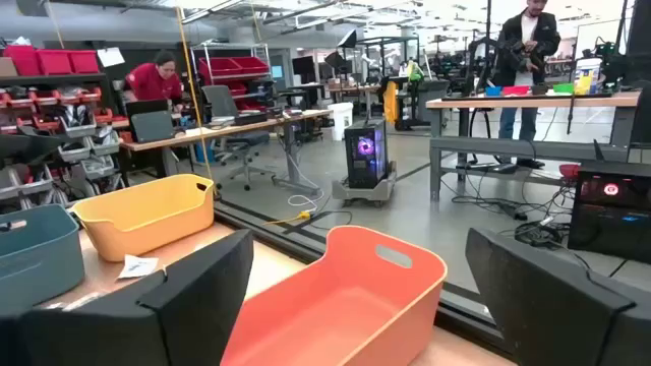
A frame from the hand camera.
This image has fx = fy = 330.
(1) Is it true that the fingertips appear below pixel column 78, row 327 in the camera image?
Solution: no
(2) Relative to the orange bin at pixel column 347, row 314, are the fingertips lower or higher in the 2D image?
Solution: higher
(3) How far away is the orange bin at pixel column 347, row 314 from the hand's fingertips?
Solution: 0.27m
